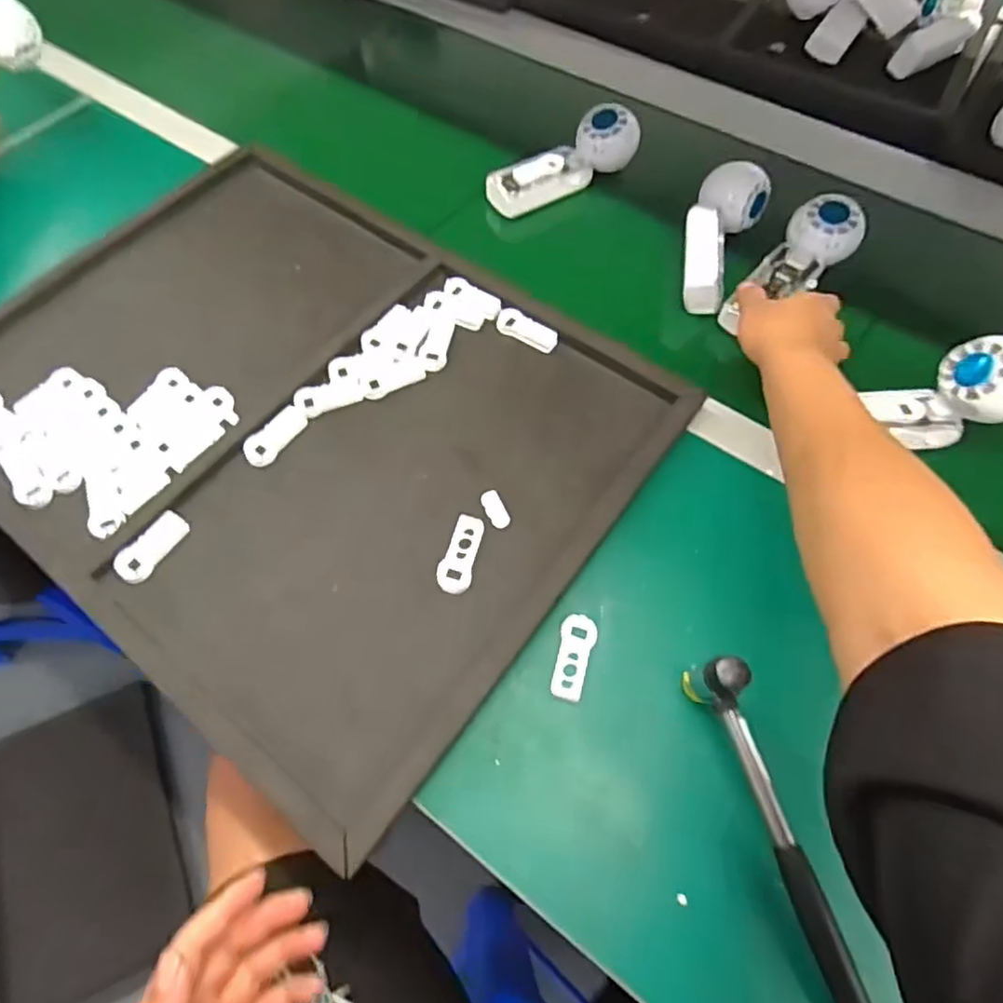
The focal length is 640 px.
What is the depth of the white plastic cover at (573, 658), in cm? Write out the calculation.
Opposite edges: (584, 614), (562, 700)
Actual span ≈ 6.2 cm
Span in pixels = √((584 - 562)² + (700 - 614)²) = 89 px
Depth = focal length × actual span / span in pixels = 640 × 6.2 / 89 = 44.6 cm
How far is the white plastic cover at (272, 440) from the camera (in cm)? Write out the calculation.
Opposite edges: (247, 462), (305, 410)
Actual span ≈ 6.3 cm
Span in pixels = √((305 - 247)² + (462 - 410)²) = 78 px
Depth = focal length × actual span / span in pixels = 640 × 6.3 / 78 = 51.7 cm
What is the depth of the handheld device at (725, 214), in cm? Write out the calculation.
Opposite edges: (752, 162), (684, 310)
Actual span ≈ 15.6 cm
Span in pixels = √((752 - 684)² + (310 - 162)²) = 163 px
Depth = focal length × actual span / span in pixels = 640 × 15.6 / 163 = 61.3 cm
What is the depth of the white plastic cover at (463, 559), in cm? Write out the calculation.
Opposite edges: (469, 515), (449, 594)
Actual span ≈ 6.0 cm
Span in pixels = √((469 - 449)² + (594 - 515)²) = 81 px
Depth = focal length × actual span / span in pixels = 640 × 6.0 / 81 = 47.4 cm
